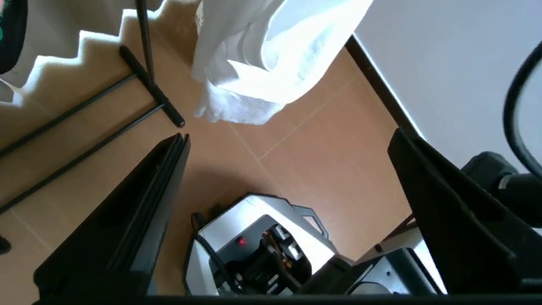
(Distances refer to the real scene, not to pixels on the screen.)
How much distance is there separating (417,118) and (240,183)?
1.042 meters

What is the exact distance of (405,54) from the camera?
4.466 feet

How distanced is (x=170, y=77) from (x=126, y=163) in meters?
0.417

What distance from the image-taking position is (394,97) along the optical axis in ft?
5.082

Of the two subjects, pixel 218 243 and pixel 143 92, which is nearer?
pixel 218 243

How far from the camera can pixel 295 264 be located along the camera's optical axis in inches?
44.91

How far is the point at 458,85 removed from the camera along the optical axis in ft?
4.111

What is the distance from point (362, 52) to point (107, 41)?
1250 millimetres

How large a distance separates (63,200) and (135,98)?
0.479 meters

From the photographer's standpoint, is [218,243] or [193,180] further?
[193,180]

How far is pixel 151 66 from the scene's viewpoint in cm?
94.7

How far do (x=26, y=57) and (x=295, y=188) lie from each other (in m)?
1.174

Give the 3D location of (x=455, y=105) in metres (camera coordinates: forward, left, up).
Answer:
(1.325, -0.895, 0.225)

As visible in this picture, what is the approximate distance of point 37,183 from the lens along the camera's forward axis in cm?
101.7

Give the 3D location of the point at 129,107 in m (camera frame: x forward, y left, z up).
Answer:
(1.154, 0.577, 0.189)

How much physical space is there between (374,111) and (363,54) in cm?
32.6

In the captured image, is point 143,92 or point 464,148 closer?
point 143,92

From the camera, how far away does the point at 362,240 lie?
1.509 meters

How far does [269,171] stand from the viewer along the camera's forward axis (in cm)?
135.0

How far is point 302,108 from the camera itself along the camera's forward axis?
144.9cm

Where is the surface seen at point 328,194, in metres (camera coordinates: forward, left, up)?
(1.453, -0.310, -0.219)
